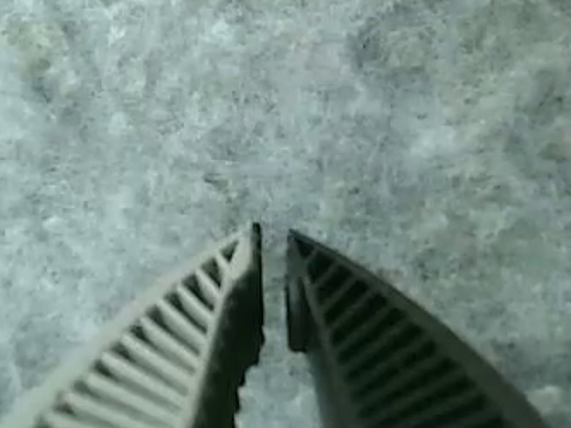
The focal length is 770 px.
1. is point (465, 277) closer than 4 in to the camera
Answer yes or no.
no
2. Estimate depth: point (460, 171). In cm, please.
14.3 cm from the camera.
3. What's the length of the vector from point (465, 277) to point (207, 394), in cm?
About 6.1 cm, straight-line.
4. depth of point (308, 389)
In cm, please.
13.9 cm.
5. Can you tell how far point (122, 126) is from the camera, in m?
Around 0.150 m.
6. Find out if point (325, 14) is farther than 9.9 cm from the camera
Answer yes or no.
yes
